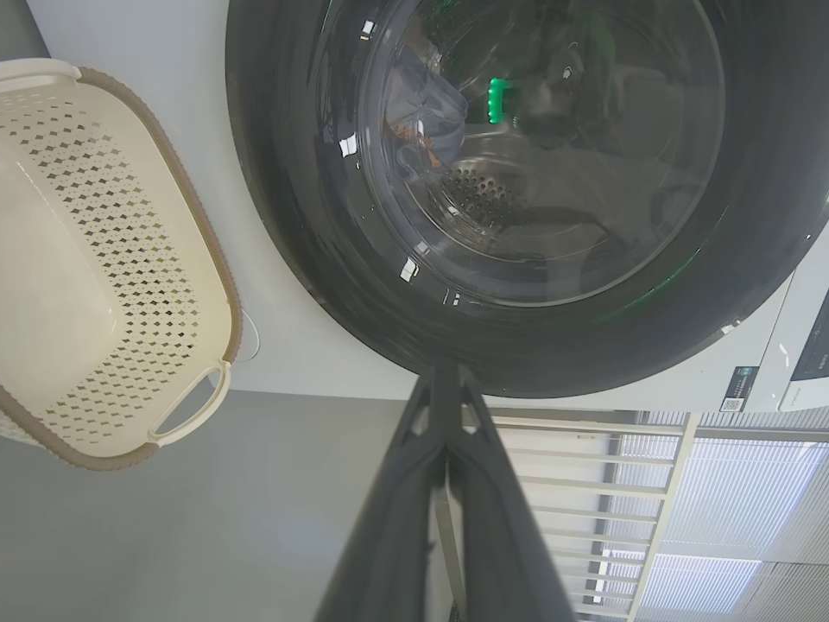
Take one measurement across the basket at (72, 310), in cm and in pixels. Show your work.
Actual size: about 29.0 cm
Edge pixels: (72, 67), (72, 463)
Apparent size = 463 - 67 = 396 px
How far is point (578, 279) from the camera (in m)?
0.390
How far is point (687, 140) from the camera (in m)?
0.318
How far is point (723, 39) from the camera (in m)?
0.277
